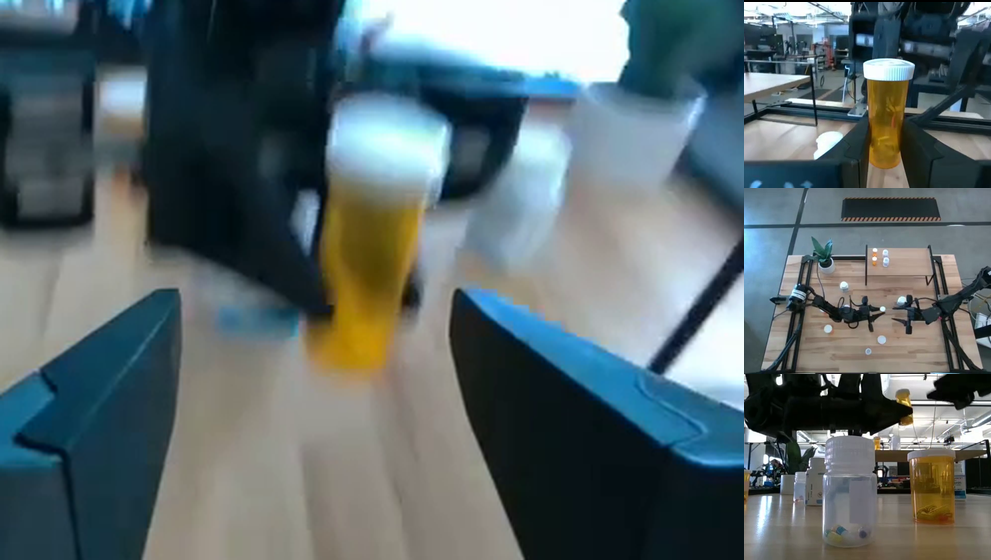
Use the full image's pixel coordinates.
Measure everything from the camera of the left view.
**Question:** Up or down, and how much, to bring the fingers in line with the orange bottle at (x=370, y=238) in the wrist camera picture?
**Answer:** 0.4 cm up

**Question:** How deep is the orange bottle at (x=370, y=238) relative to the fingertips, in the gripper's pointing direction?
**Answer:** ~3.3 cm

